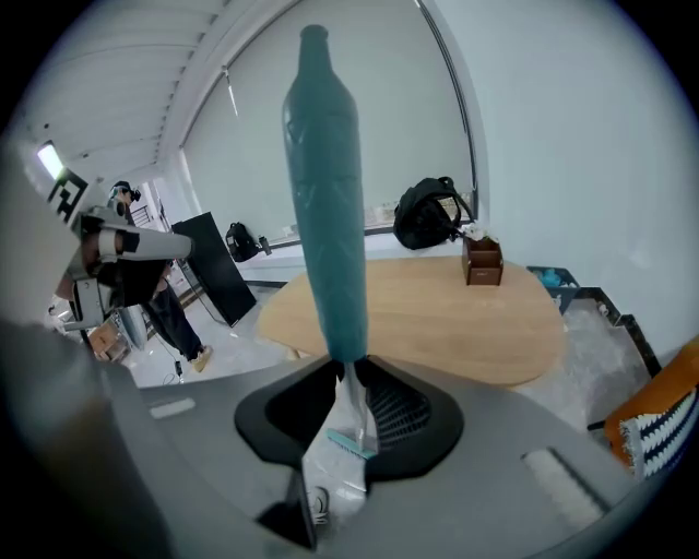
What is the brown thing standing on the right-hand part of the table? It's a small brown box that looks like a tissue holder or desk organizer.
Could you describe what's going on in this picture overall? This is a fisheye view of a bright room with white walls, a large window with its shade down and a light wooden table with rounded ends. A long teal object rises up the middle of the view from the dark jaws. On the left, a person in dark trousers stands near a tall black panel.
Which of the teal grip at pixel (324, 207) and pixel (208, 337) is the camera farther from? Pixel (208, 337).
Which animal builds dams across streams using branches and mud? The beaver
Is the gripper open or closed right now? Closed around a teal handle
